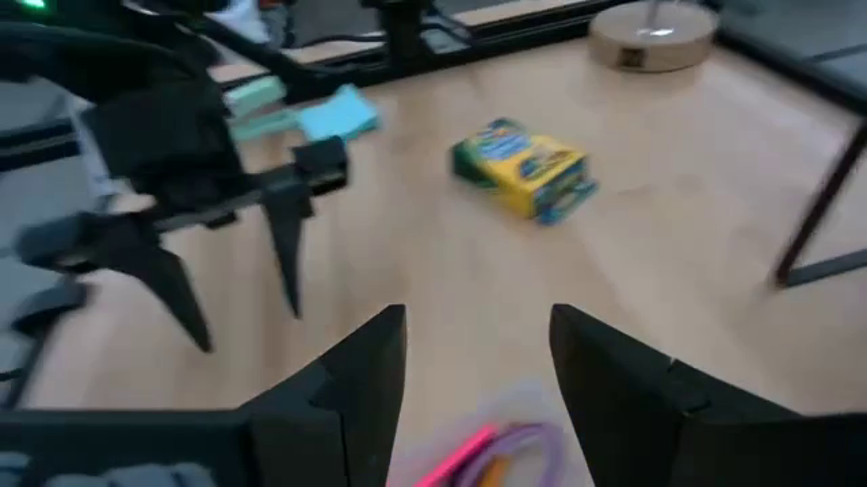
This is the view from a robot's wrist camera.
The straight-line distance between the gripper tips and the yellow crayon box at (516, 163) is 0.282 m.
